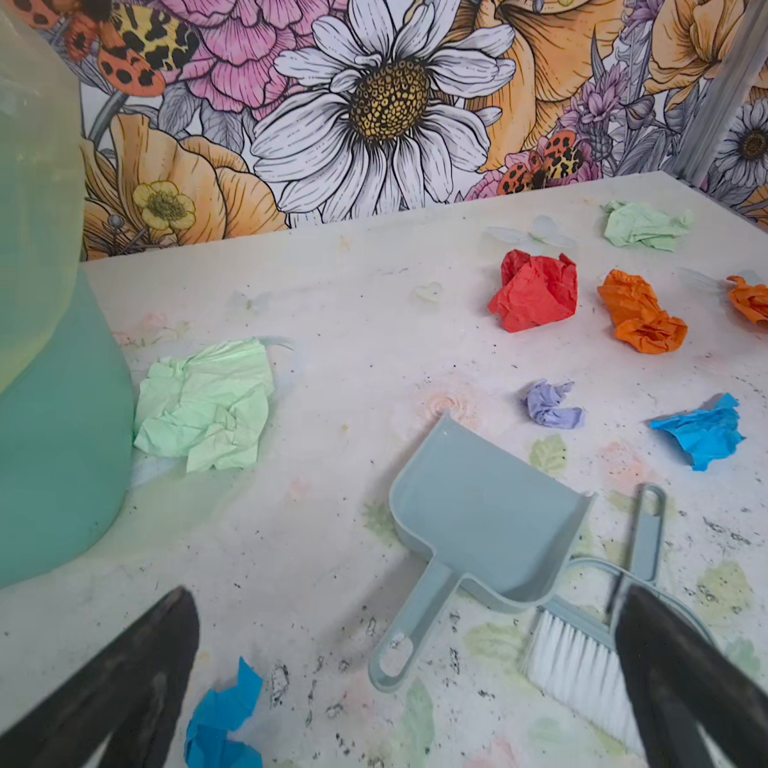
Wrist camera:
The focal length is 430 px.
From the wrist camera's view, which side of the dustpan faces away from the gripper: left or right?
Answer: right
Turn the image upside down: which of the dustpan or the lilac scrap seen at x=546, y=395 would now appear higher?
Answer: the dustpan
If the photo is flipped horizontally, on which side of the lilac scrap seen at x=546, y=395 would the pale green scrap seen at x=201, y=411 appear: right or left?
Answer: right
Suppose I rotate this shot 90° counterclockwise to make it portrait. Will the dustpan sit higher or lower in the frame than the pale green scrap seen at x=201, y=411?
Answer: higher
Suppose the picture is spun 180°: on which side of the blue scrap seen at x=704, y=430 does the lilac scrap seen at x=546, y=395 land, right or left?
Answer: right
Suppose the blue scrap seen at x=704, y=430 were carried across to the other side of the gripper. Would the gripper then be to the right of it, as the camera sees it?
Answer: yes
